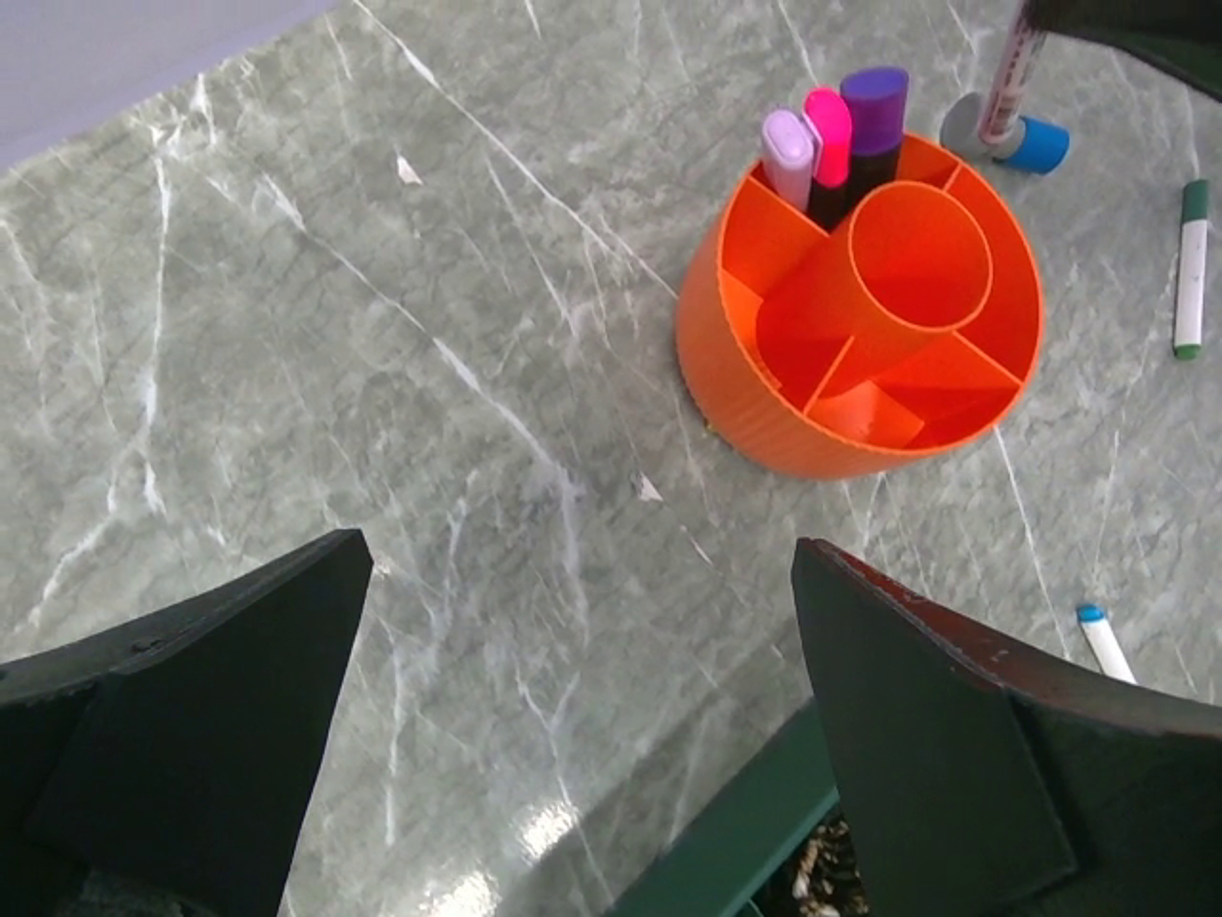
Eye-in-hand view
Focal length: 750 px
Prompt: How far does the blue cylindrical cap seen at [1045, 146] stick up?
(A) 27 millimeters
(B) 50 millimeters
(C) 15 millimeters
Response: (A)

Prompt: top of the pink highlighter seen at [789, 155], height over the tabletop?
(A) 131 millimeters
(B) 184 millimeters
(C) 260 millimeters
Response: (A)

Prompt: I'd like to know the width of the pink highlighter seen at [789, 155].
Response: 20 millimeters

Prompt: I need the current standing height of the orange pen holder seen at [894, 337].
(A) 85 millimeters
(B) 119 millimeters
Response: (B)

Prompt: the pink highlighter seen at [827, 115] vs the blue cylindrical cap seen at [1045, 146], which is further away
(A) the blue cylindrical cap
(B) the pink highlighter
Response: (A)

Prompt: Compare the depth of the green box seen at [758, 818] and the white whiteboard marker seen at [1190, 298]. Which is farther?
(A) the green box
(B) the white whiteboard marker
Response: (B)

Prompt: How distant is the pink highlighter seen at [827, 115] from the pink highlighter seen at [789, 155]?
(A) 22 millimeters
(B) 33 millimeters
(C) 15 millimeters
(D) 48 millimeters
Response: (B)

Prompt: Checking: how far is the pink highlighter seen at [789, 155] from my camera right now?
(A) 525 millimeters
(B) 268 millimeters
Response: (B)

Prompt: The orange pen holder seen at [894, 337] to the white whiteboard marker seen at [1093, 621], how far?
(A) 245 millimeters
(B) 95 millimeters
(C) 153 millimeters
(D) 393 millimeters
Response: (A)

